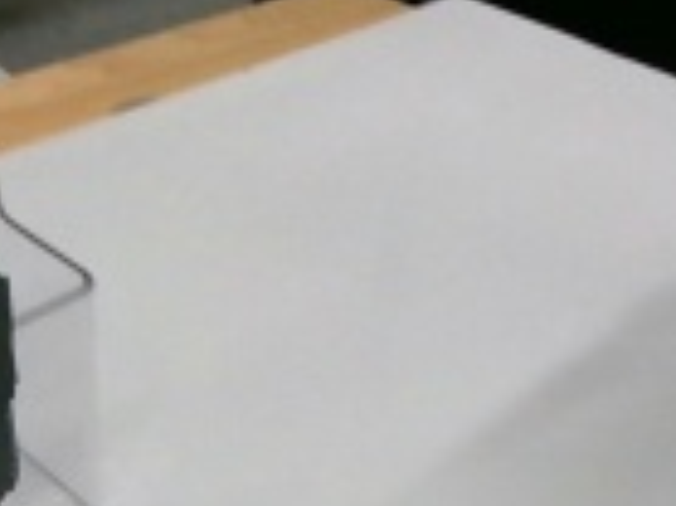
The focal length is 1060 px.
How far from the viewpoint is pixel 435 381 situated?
38.4 cm

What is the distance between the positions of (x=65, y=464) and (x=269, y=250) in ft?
0.555

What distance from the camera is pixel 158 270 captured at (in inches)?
16.80

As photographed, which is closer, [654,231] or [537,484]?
[537,484]

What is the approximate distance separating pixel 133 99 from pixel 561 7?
995 millimetres

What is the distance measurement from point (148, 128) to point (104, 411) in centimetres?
19.8

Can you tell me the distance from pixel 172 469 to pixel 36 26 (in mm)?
1909

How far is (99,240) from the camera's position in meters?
0.440

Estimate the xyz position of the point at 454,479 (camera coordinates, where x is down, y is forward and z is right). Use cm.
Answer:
(7.4, 34.5, 3.9)

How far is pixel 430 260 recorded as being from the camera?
0.450m

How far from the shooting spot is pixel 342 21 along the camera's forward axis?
70.3cm

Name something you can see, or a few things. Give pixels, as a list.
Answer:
- box [26,352]

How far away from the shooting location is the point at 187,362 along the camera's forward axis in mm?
382

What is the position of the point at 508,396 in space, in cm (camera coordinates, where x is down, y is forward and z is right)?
(5.2, 38.1, 6.2)

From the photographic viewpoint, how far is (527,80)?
0.615m

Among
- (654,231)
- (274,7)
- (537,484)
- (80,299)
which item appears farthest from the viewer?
(274,7)

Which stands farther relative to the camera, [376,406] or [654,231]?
[654,231]

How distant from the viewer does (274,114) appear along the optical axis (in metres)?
0.546
